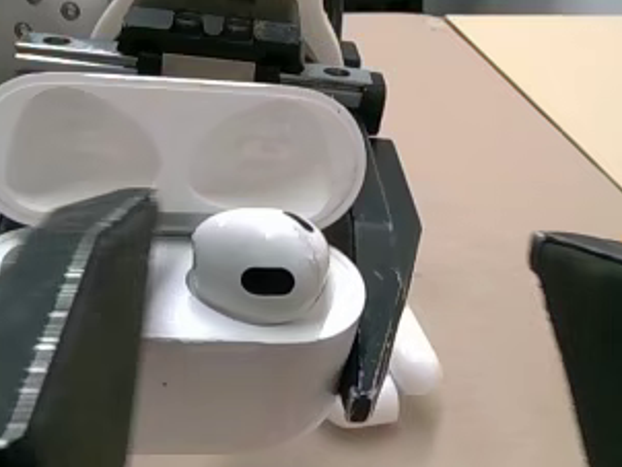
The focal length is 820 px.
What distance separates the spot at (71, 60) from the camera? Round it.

0.15 metres.

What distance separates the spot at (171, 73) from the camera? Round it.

0.15 metres.

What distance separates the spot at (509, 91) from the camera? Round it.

0.64 metres.

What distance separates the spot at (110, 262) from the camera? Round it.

0.08 metres.

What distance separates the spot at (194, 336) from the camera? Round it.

0.11 metres.

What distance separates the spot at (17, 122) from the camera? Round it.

0.11 metres.

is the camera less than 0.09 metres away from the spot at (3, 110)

No.

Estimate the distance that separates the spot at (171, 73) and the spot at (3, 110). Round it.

0.05 metres.

